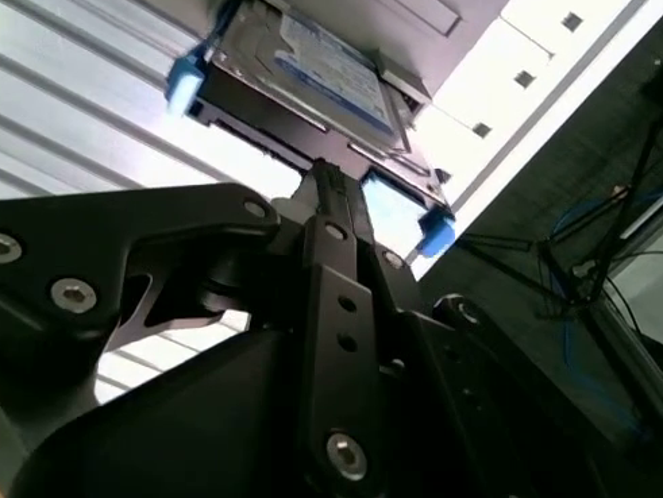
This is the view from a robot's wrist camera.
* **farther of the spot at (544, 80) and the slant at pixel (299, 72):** the spot at (544, 80)
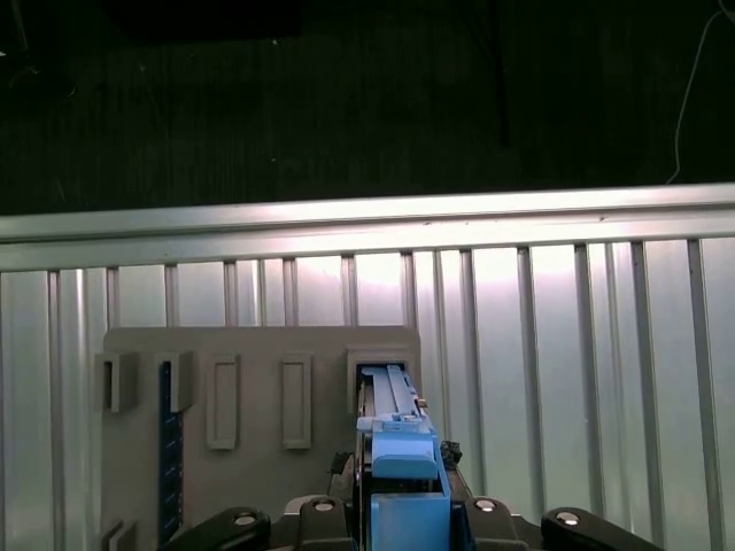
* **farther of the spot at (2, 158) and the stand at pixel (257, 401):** the spot at (2, 158)
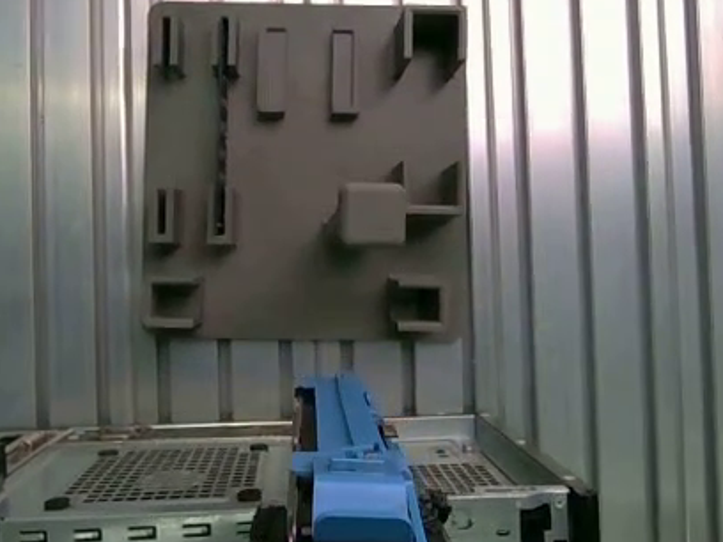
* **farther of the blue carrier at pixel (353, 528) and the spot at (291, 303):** the spot at (291, 303)
